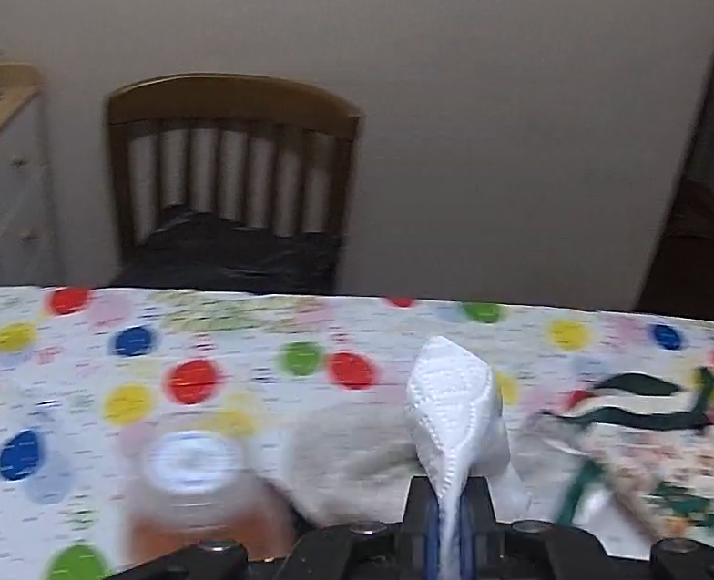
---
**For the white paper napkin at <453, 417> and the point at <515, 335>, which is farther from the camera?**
In this photo, of the white paper napkin at <453, 417> and the point at <515, 335>, the more distant one is the point at <515, 335>.

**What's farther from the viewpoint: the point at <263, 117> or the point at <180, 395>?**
Ranking the point at <263, 117> and the point at <180, 395> by depth, the farther comes out as the point at <263, 117>.

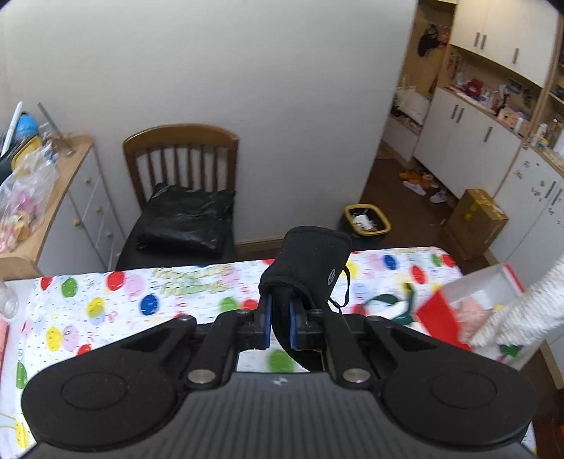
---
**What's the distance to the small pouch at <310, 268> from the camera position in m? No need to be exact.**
The camera sees the small pouch at <310, 268> at a depth of 0.15 m.

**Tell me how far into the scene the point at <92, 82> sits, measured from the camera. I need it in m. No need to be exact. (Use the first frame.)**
From where the picture was taken, the point at <92, 82> is about 1.12 m away.

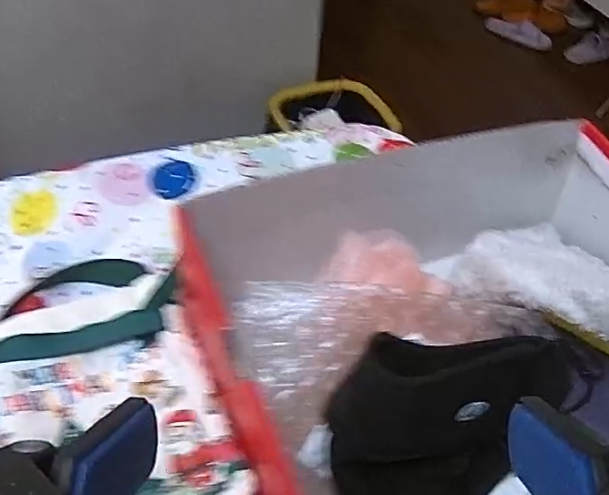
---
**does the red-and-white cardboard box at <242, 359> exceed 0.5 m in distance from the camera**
nope

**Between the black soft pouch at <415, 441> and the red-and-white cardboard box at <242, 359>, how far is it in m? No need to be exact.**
The distance from the red-and-white cardboard box at <242, 359> to the black soft pouch at <415, 441> is 0.09 m.

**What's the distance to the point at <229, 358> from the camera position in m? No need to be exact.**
The distance between the lens and the point at <229, 358> is 0.30 m.

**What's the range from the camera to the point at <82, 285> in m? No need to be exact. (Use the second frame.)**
Relative to the camera, the point at <82, 285> sits at a depth of 0.41 m.

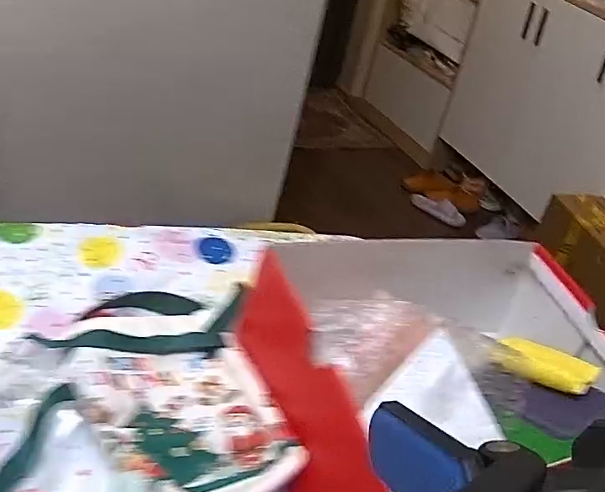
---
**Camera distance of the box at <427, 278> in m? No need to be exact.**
The box at <427, 278> lies at roughly 0.53 m from the camera.

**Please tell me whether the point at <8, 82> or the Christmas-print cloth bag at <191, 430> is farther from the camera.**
Out of the point at <8, 82> and the Christmas-print cloth bag at <191, 430>, the one further from the camera is the point at <8, 82>.

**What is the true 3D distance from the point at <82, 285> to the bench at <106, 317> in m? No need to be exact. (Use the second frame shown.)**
As the crow flies, the point at <82, 285> to the bench at <106, 317> is 0.10 m.

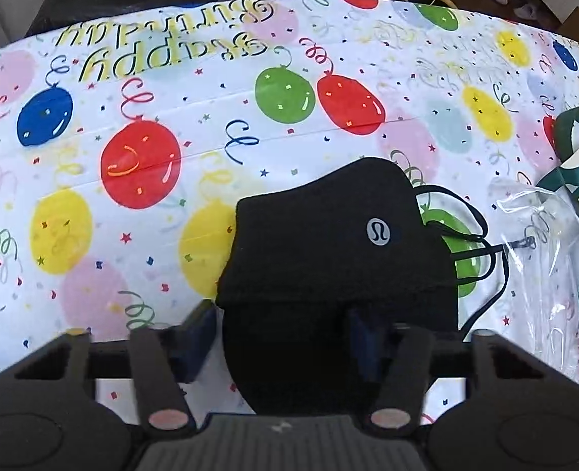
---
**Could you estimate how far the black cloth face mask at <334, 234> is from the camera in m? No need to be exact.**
From the look of it, the black cloth face mask at <334, 234> is 0.17 m from the camera.

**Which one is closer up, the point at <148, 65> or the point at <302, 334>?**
The point at <148, 65> and the point at <302, 334> differ in depth, and the closer of them is the point at <302, 334>.

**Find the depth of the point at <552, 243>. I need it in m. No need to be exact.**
The distance between the lens and the point at <552, 243> is 0.22 m.

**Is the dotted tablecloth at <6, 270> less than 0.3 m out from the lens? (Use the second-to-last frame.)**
nope

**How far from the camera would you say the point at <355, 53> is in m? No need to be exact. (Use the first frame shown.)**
In camera coordinates, the point at <355, 53> has a depth of 1.16 m.

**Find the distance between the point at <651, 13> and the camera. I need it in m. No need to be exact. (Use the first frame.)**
The depth at the point at <651, 13> is 1.16 m.

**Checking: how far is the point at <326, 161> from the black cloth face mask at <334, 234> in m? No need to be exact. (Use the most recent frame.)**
Measured in 3D, the distance from the point at <326, 161> to the black cloth face mask at <334, 234> is 0.05 m.

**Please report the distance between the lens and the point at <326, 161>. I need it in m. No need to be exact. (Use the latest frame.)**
The point at <326, 161> is at a depth of 0.20 m.

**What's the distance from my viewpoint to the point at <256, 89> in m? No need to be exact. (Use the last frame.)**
The point at <256, 89> appears at a camera distance of 0.21 m.

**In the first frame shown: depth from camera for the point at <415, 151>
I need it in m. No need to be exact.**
The distance from the camera to the point at <415, 151> is 1.28 m.

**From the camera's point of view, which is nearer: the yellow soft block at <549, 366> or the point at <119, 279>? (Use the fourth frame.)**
When the yellow soft block at <549, 366> and the point at <119, 279> are compared by distance to the camera, the closer is the yellow soft block at <549, 366>.

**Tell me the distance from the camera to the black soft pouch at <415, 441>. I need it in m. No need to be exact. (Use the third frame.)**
In camera coordinates, the black soft pouch at <415, 441> has a depth of 0.30 m.

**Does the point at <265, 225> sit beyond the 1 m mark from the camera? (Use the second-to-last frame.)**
yep

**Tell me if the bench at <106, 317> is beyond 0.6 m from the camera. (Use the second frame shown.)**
nope

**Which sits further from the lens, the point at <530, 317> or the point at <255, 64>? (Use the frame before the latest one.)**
Of the point at <255, 64> and the point at <530, 317>, the one with the larger depth is the point at <255, 64>.

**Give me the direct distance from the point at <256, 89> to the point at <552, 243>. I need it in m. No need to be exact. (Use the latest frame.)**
Taking depth into account, the point at <256, 89> and the point at <552, 243> are 0.23 m apart.

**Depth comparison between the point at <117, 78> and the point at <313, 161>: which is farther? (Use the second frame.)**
When the point at <117, 78> and the point at <313, 161> are compared by camera distance, the farther is the point at <313, 161>.

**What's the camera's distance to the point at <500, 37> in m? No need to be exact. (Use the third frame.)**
Along the camera's viewing axis, the point at <500, 37> is 2.24 m out.

